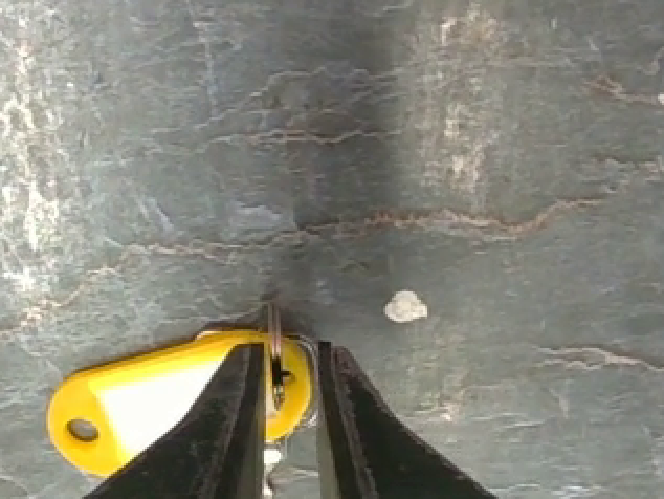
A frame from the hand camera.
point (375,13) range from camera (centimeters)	14.1
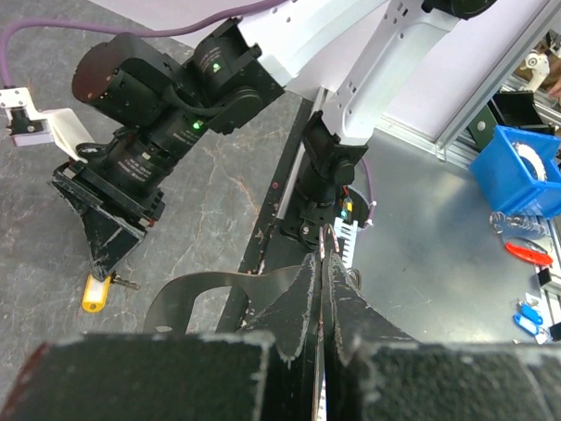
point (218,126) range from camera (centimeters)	37.4
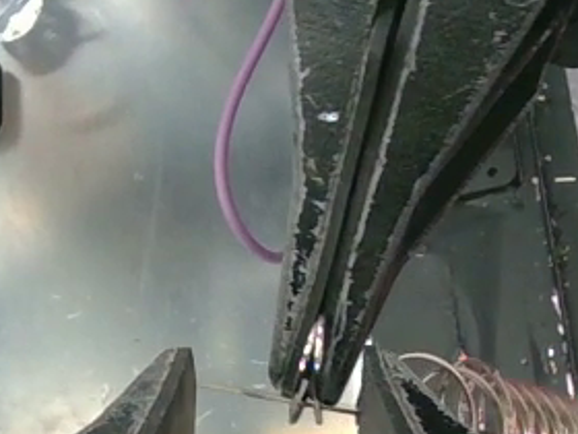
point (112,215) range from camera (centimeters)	67.0
